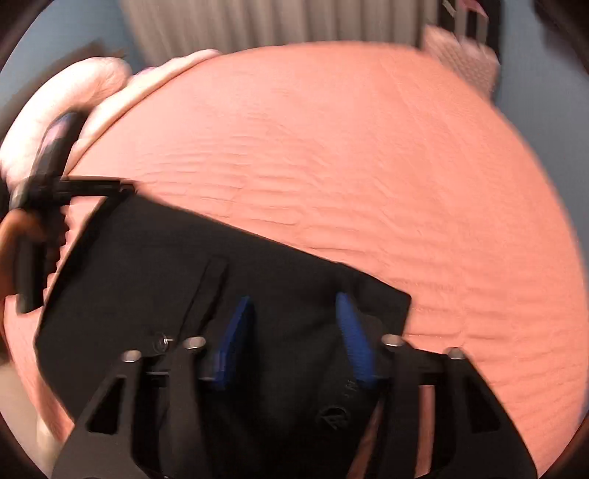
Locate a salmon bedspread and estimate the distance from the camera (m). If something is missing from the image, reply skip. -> (350,155), 0.266 m
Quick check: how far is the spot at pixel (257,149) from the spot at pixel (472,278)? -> about 0.300 m
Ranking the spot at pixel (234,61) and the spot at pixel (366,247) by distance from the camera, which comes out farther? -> the spot at pixel (234,61)
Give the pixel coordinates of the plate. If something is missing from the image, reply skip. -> skip
